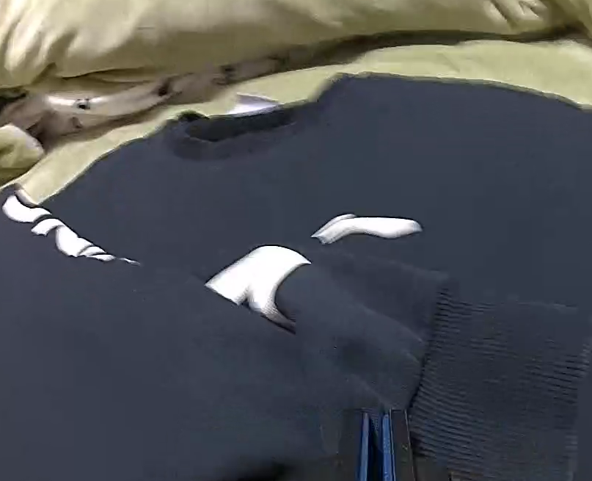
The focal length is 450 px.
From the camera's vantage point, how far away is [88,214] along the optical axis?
13.26 inches

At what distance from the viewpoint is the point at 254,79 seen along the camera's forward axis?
0.440 m

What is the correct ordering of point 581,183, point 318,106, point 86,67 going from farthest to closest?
point 86,67
point 318,106
point 581,183

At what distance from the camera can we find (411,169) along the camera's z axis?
0.768 feet

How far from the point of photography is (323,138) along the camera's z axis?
11.21 inches

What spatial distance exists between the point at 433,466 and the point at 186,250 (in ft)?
0.631

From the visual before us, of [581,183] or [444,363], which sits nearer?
[444,363]

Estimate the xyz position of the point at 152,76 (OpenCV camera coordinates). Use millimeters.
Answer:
(-160, -180, 454)

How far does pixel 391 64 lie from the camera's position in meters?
0.363

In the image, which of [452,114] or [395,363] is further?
[452,114]

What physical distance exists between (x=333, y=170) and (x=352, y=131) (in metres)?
0.039

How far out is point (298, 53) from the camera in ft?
1.375

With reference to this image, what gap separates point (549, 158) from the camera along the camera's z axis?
0.207 m

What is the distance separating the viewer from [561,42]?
0.333 meters

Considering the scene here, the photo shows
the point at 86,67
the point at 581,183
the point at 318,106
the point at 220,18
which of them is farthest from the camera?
the point at 86,67

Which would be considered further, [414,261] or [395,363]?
[414,261]

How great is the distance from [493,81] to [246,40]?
0.734ft

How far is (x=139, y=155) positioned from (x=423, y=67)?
250 millimetres

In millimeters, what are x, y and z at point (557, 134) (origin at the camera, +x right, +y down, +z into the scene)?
(143, -65, 220)

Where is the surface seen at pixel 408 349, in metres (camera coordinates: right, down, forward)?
(0.037, 0.036, 0.142)

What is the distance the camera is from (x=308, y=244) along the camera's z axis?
0.695ft

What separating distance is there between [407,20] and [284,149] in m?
0.181

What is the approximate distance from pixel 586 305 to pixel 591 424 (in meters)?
0.048
